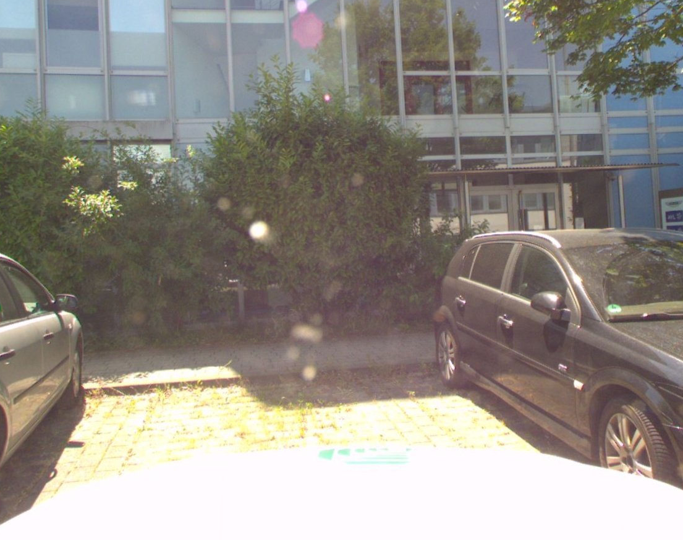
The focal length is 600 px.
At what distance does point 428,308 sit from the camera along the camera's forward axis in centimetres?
954

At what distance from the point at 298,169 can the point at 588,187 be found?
9038 mm

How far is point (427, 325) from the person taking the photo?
872 cm

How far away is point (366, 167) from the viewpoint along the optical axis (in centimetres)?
840

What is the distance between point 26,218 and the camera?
7564mm

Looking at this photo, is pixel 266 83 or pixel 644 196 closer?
pixel 266 83

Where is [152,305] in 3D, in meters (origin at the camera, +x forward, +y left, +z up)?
(8.24, 2.53, -0.45)

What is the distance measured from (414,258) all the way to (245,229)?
102 inches

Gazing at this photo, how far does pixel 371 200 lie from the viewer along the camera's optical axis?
337 inches

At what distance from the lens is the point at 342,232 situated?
8.35m

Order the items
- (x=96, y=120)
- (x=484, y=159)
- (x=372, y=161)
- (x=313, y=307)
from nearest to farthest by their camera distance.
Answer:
(x=372, y=161), (x=313, y=307), (x=96, y=120), (x=484, y=159)

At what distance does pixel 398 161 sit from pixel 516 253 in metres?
4.82

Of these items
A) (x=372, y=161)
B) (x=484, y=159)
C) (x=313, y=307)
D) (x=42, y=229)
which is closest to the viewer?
(x=42, y=229)

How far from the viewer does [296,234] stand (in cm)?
829

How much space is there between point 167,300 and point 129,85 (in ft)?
18.6

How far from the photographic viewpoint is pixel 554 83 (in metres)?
13.2

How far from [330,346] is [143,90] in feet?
23.5

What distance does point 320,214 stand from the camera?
838 cm

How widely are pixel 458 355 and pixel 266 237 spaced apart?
3.64 meters

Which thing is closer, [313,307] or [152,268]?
[152,268]

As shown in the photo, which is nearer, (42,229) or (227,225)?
(42,229)

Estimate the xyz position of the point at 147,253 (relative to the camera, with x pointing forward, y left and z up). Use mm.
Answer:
(8016, 2552, 228)

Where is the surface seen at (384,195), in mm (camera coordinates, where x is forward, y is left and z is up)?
(8633, -643, 1077)
